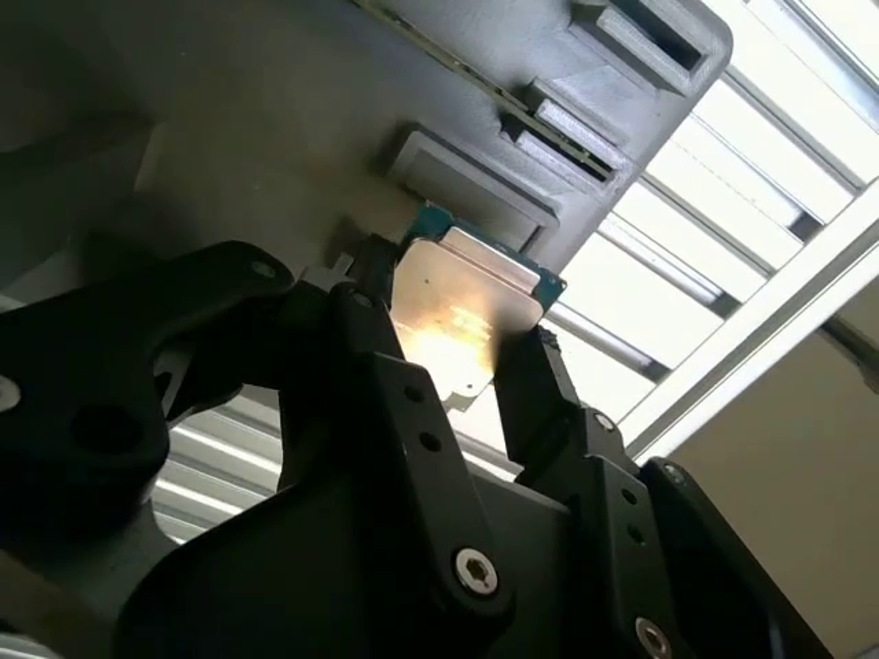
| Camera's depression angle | 56 degrees |
